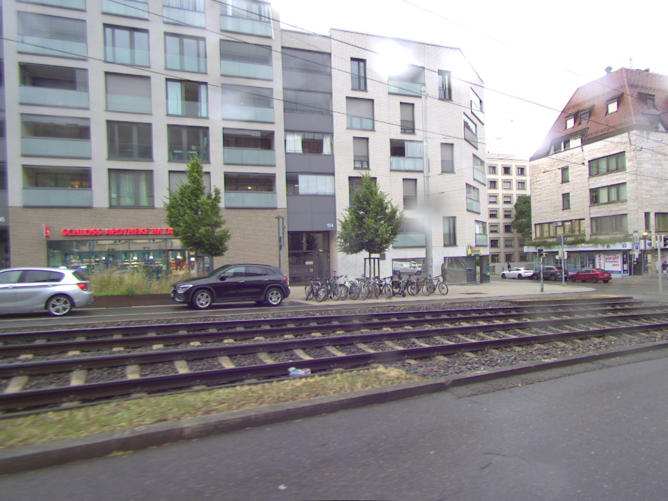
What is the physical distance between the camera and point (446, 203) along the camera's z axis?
33016mm

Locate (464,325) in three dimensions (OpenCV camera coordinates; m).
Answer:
(3.04, 1.68, 9.48)

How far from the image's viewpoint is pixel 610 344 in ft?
22.4

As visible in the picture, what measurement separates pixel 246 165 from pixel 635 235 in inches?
1447

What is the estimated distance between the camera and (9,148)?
79.6 feet

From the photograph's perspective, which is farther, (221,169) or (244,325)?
(221,169)

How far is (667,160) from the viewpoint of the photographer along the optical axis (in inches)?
1672

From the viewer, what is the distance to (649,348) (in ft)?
22.5

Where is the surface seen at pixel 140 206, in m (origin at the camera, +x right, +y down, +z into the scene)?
(-12.10, -2.65, 26.23)

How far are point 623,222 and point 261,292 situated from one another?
42.3m

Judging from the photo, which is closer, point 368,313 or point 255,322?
point 255,322

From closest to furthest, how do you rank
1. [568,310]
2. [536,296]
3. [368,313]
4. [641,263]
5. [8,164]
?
[368,313], [568,310], [536,296], [8,164], [641,263]

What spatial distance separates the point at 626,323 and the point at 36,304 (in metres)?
16.4

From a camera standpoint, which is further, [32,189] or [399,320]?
[32,189]

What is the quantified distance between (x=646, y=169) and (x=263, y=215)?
39.8m

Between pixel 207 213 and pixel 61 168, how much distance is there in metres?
13.1

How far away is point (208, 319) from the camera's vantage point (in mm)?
9845

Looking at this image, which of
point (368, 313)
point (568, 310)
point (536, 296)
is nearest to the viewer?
point (368, 313)

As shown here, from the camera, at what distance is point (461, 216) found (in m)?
33.4

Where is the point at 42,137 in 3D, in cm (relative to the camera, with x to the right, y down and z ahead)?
(-1701, -631, 2470)

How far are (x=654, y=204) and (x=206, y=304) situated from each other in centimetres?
4696

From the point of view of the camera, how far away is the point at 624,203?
41.8 m

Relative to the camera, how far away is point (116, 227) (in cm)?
2578
